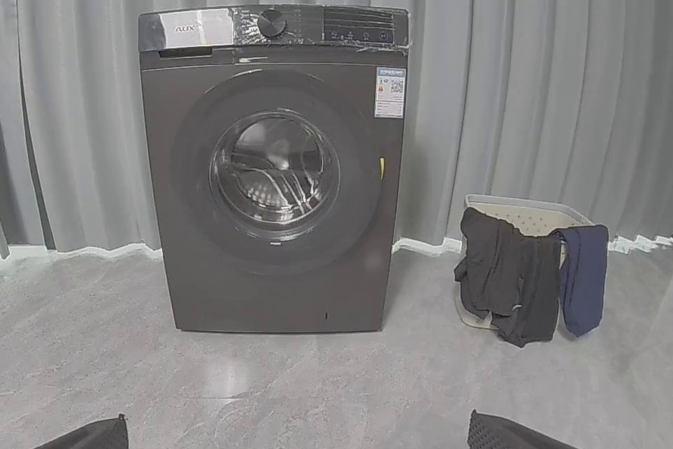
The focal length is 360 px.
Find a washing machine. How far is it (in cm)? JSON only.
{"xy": [274, 107], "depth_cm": 76.6}
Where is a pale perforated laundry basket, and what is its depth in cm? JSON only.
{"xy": [535, 219], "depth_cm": 106.3}
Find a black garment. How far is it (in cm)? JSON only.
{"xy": [507, 275], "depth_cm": 86.4}
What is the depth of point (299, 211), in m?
0.87
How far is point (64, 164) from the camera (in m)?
1.34
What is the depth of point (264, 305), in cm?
96.5
